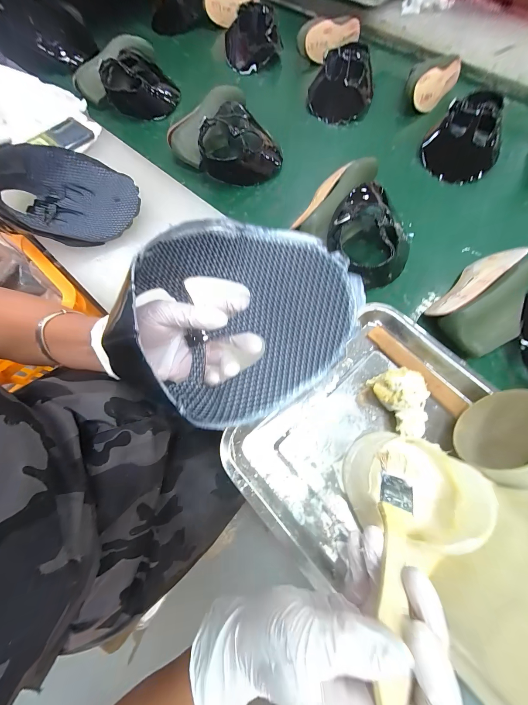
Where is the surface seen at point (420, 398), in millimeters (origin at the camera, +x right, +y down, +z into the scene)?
(176, 52, 277)

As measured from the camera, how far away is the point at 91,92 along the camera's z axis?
2.020ft

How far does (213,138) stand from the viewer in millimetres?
525

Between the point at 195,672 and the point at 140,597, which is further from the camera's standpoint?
the point at 140,597

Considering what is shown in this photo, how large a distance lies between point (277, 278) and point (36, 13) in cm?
108.3

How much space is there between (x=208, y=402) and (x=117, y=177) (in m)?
0.451

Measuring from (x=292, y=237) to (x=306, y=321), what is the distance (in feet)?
0.245

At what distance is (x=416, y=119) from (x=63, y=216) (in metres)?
0.793

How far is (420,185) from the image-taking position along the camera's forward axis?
506 millimetres

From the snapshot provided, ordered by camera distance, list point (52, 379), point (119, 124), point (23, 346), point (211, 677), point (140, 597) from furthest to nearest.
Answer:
point (119, 124), point (52, 379), point (140, 597), point (23, 346), point (211, 677)

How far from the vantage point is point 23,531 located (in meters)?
0.180

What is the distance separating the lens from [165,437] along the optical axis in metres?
0.365

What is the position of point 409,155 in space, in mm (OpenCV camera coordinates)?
(318, -429, 537)

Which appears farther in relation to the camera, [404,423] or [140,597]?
[140,597]

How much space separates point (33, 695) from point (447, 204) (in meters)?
0.982

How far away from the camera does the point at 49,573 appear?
0.187 metres

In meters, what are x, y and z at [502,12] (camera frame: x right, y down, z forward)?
(0.660, -0.940, 0.681)

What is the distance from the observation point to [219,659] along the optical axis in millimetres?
158

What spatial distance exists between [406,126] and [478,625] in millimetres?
873

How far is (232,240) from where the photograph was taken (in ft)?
0.698

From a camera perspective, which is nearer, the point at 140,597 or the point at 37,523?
the point at 37,523

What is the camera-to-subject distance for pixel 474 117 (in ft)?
1.643

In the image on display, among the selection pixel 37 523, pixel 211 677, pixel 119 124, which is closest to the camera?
pixel 211 677
